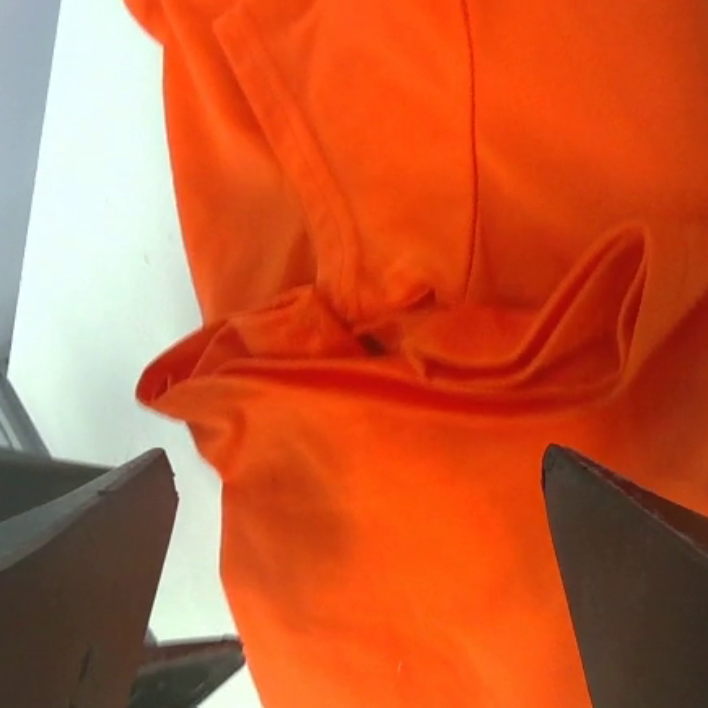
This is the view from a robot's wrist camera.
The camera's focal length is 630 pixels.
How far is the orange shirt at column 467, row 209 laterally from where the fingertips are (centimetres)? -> right: 3.6
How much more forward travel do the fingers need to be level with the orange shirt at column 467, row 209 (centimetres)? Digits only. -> 9.9
